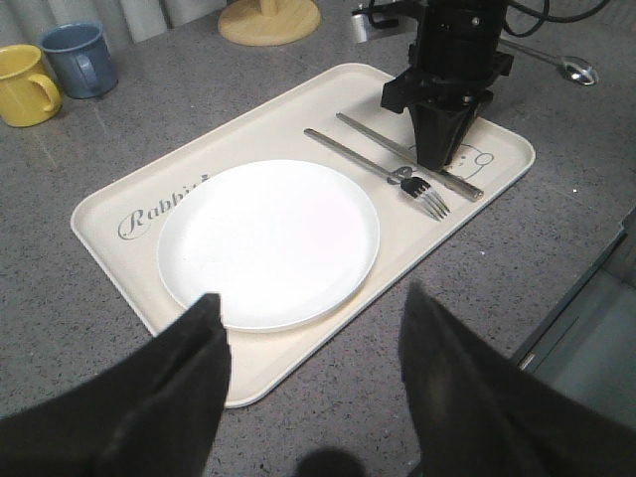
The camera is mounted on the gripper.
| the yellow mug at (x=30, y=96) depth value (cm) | 55.0 |
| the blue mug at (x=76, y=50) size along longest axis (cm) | 9.2 |
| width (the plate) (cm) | 18.0 |
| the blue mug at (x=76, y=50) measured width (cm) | 6.4 |
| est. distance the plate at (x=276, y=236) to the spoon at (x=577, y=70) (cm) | 41.2 |
